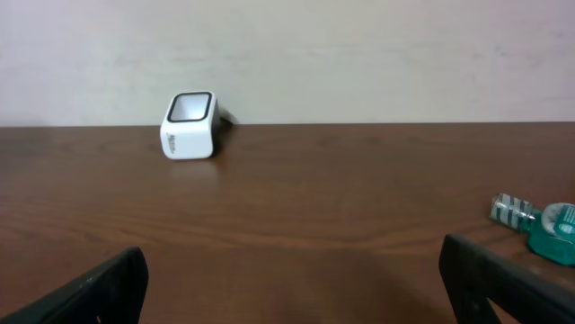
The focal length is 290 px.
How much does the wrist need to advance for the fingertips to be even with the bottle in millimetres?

164 millimeters.

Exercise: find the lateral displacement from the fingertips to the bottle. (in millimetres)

Right 260 millimeters.

